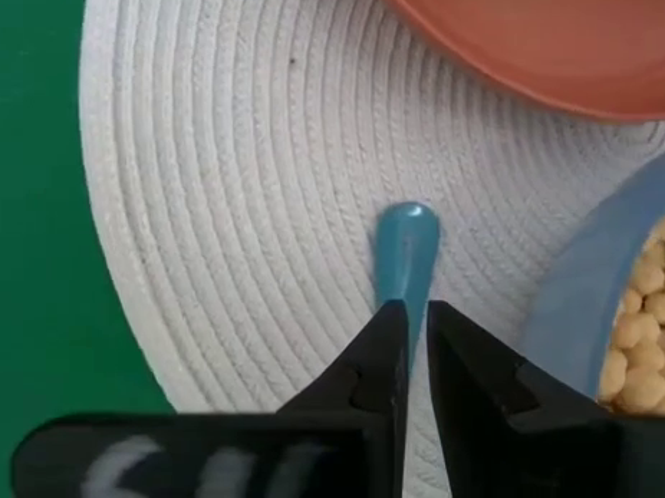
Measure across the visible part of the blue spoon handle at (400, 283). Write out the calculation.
Real size ≈ 1.8 cm
Edges: (376, 279), (429, 289)
Apparent size = √((429 − 376)² + (289 − 279)²) = 54 px
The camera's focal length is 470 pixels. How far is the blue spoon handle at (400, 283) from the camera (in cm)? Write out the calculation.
Depth = focal length × real size / apparent size = 470 × 1.8 / 54 = 15.7 cm
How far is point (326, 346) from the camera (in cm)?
15.1
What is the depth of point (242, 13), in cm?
15.0
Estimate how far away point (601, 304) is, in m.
0.107
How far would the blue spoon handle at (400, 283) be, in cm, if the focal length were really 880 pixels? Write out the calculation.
Depth = focal length × real size / apparent size = 880 × 1.8 / 54 = 29.3 cm
